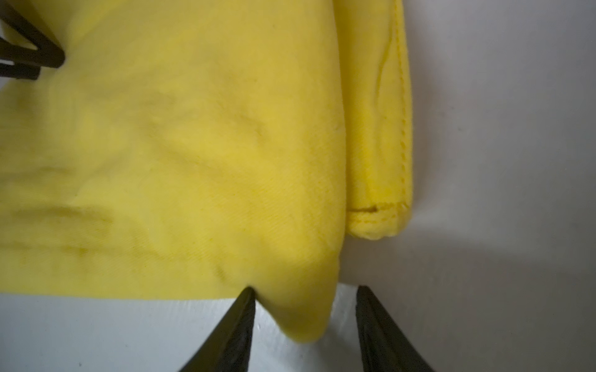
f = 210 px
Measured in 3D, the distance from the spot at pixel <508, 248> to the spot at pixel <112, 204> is 8 inches.
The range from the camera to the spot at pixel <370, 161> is 4 inches.
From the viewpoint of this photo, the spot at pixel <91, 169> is 5 inches away.
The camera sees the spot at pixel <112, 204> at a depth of 5 inches.
